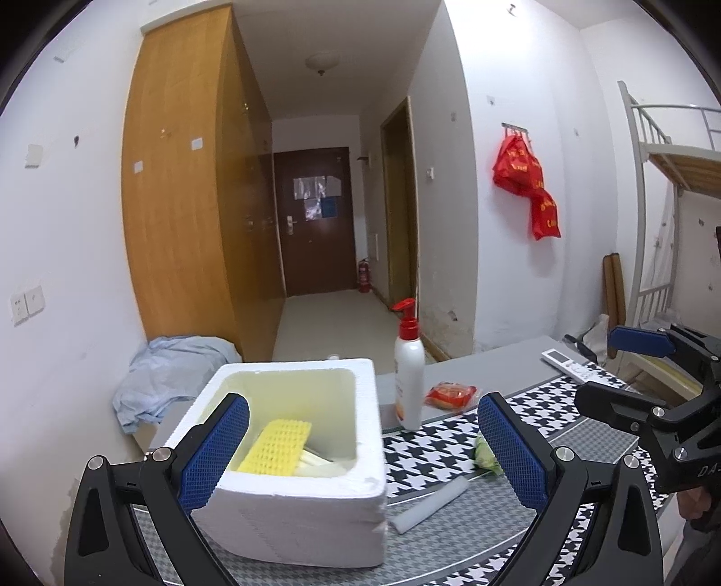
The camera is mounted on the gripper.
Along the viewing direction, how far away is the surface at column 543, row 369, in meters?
Depth: 0.498 m.
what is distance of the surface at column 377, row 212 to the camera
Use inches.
Close to 120.1 in.
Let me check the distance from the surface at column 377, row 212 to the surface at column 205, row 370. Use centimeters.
They're about 259.4 cm apart.
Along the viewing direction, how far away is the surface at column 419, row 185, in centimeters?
188.3 cm.
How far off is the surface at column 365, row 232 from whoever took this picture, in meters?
Approximately 3.796 m.
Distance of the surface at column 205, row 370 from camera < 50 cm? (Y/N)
N
